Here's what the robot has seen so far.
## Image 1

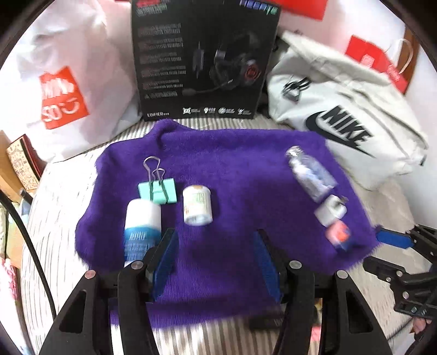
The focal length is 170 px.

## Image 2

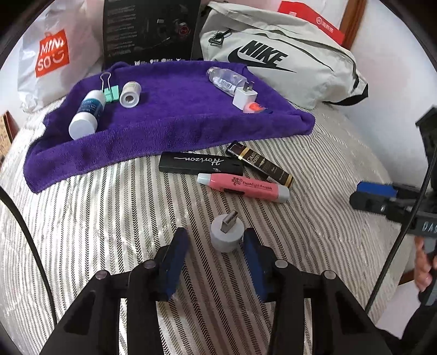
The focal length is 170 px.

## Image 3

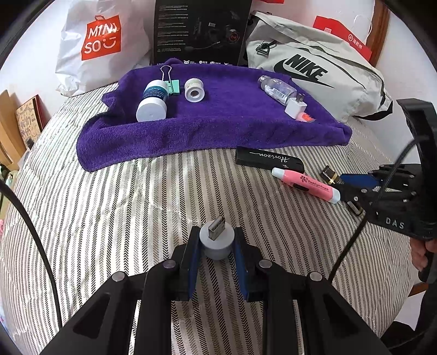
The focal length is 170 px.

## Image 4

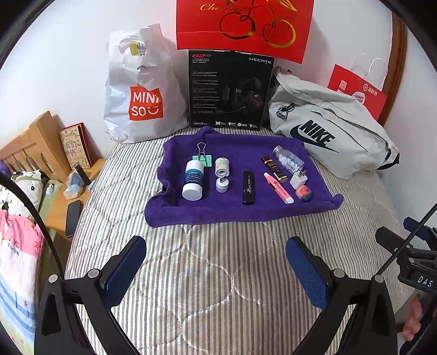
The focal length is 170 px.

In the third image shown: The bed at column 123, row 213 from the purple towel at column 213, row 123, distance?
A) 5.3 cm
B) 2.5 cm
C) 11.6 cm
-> C
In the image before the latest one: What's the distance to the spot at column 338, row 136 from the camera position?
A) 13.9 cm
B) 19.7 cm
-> B
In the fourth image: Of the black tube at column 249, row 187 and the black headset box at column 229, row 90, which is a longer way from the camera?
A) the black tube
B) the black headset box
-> B
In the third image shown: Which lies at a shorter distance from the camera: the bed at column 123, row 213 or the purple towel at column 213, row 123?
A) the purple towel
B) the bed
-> B
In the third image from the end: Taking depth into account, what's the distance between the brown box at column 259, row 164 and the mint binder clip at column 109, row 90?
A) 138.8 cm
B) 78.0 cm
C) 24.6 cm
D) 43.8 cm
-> C
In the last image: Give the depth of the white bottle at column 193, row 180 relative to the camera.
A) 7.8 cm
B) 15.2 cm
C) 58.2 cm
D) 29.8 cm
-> D
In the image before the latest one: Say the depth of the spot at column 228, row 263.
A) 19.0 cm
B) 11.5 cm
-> B
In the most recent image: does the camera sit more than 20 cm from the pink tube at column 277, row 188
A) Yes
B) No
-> A
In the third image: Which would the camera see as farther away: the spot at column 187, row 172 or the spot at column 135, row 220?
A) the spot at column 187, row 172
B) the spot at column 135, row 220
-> A
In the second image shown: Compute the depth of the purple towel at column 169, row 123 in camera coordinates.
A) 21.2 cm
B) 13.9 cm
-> B
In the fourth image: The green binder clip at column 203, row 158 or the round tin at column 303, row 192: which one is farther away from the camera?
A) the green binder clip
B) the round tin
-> A
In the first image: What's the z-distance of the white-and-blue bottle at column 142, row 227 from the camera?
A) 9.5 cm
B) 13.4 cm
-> B
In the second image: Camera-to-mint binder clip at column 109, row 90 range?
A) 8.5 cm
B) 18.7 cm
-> B
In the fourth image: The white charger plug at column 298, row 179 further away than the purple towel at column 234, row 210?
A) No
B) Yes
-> B
